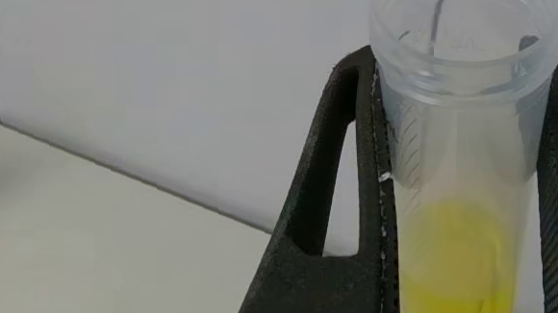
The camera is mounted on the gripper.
Find the distance between the spot at pixel (91, 45) and the camera. Round it. -> 53 cm
Find the distance between the spot at pixel (126, 291) and the camera. Round it. -> 52 cm
Find the distance between the spot at pixel (300, 118) and the camera. Round it. -> 47 cm
Find the distance between the spot at pixel (169, 276) and the camera. Round it. -> 53 cm
